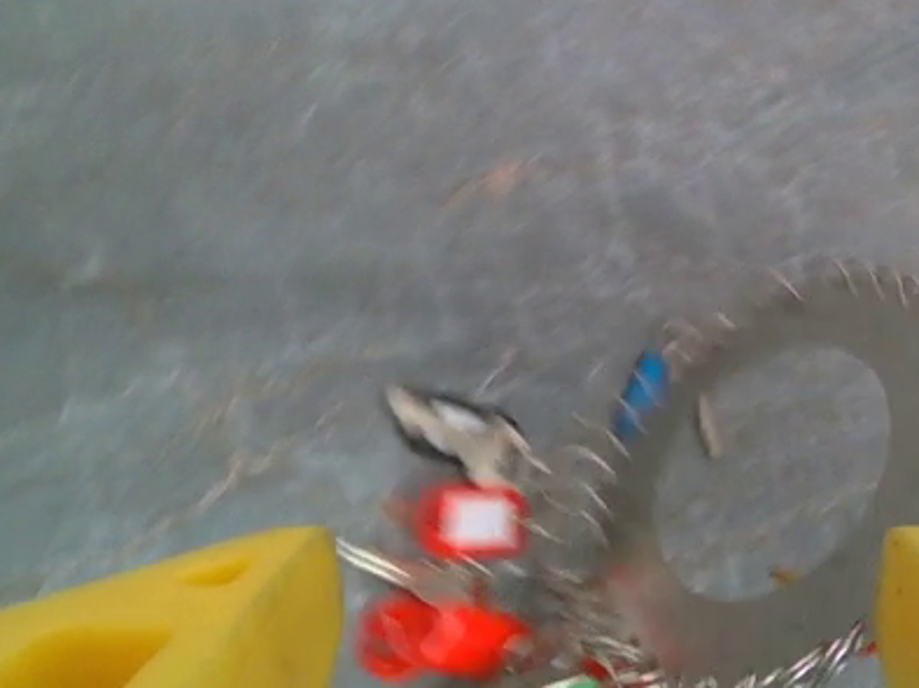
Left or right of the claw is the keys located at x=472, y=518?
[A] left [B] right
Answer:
[A]
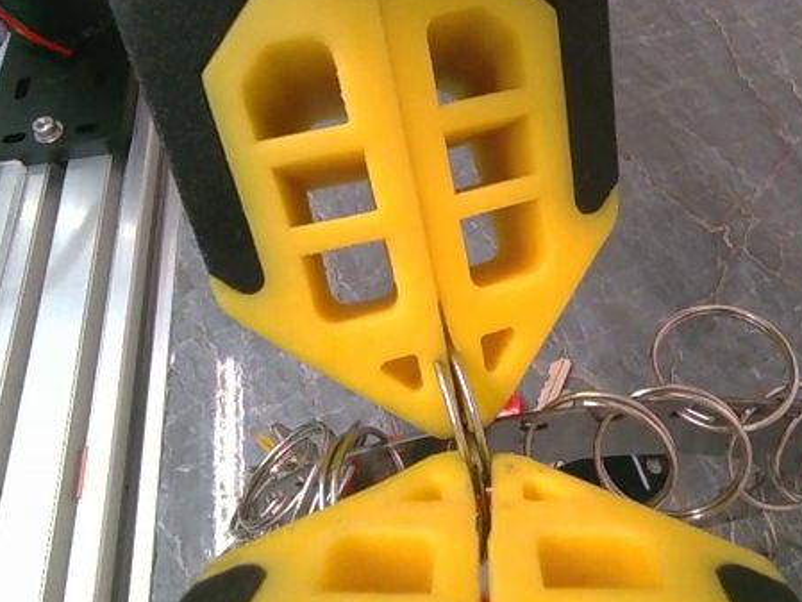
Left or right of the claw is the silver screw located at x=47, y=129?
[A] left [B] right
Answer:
[A]
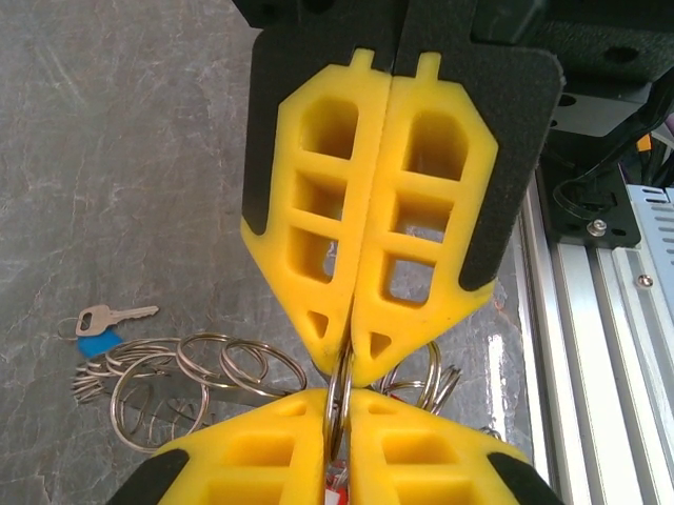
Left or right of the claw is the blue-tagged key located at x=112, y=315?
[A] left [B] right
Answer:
[A]
